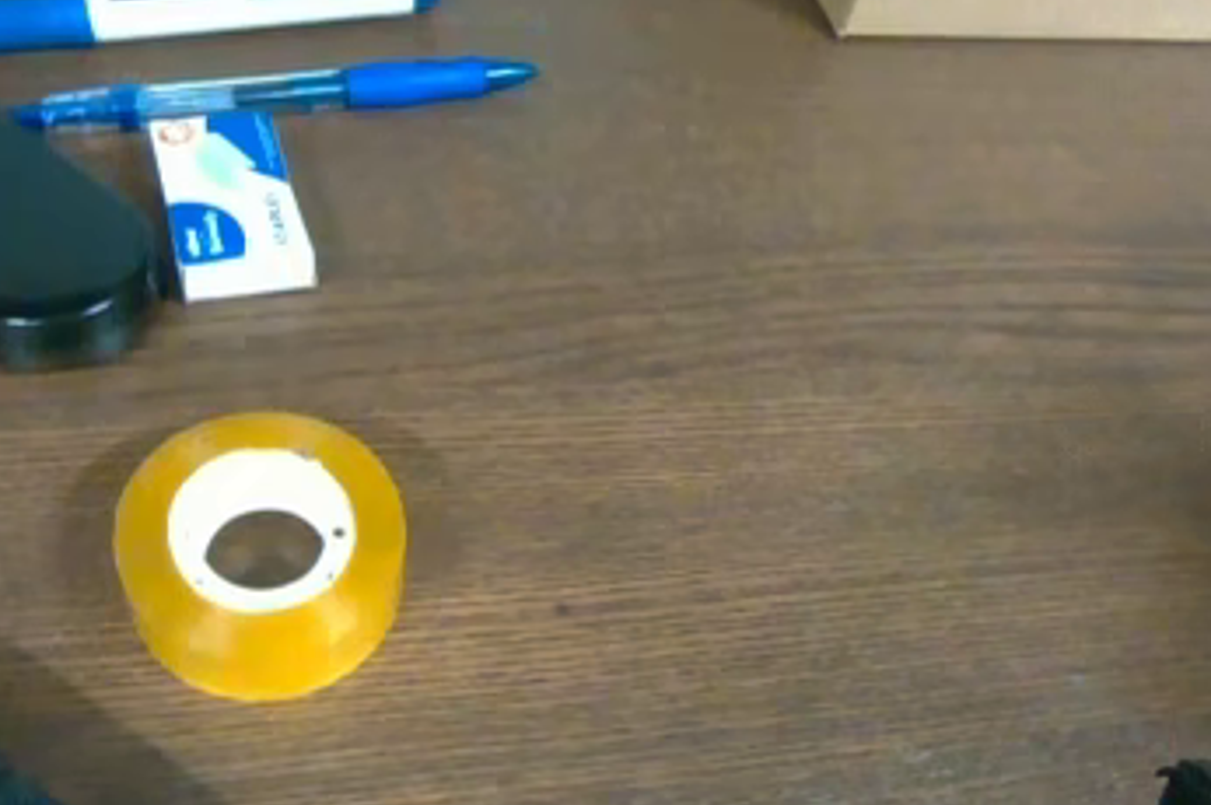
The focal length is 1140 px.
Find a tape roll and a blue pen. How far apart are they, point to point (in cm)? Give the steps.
Tape roll: pixel (253, 642), depth ≈ 20.6 cm
Blue pen: pixel (386, 85), depth ≈ 31.9 cm
Difference in the image plane ≈ 13.5 cm
Depth difference = 31.9 - 20.6 = 11.3 cm
Distance = √(difference in the image plane² + depth difference²) = √(13.5² + 11.3²) = 17.6 cm
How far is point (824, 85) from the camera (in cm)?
37.0
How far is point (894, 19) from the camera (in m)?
0.387
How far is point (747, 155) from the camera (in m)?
0.341
